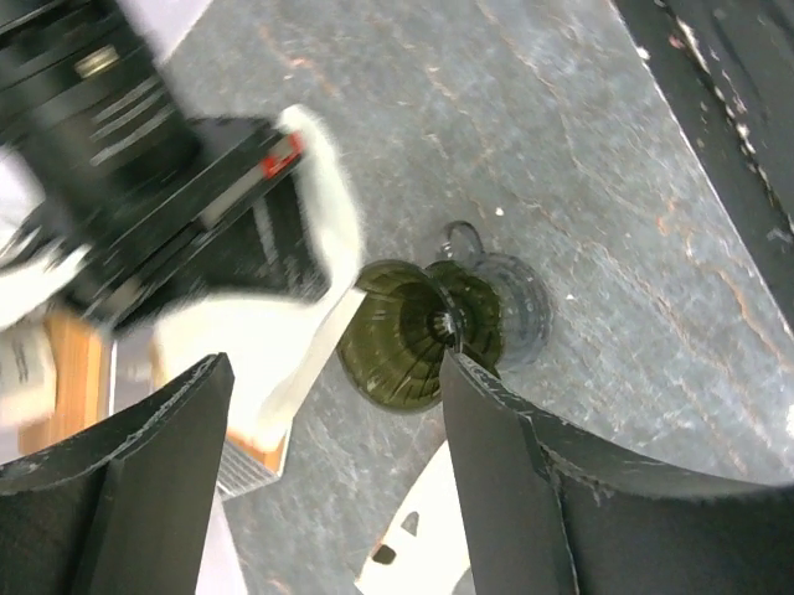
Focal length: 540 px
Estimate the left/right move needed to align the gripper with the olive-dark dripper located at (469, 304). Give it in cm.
9.3 centimeters right
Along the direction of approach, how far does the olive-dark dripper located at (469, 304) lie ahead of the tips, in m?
roughly 0.156 meters
